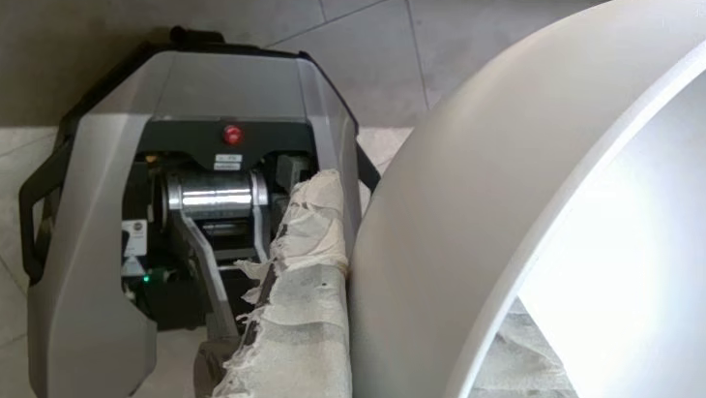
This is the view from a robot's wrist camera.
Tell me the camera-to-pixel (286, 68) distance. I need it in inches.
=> around 36.8 in
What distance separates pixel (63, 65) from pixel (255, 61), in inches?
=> around 13.9 in
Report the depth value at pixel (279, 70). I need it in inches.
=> around 36.4 in
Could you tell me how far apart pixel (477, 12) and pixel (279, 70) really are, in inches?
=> around 23.7 in
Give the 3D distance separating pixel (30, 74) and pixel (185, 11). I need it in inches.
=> around 10.8 in
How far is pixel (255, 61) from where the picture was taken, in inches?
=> around 35.5 in
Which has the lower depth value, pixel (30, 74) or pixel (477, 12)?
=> pixel (30, 74)
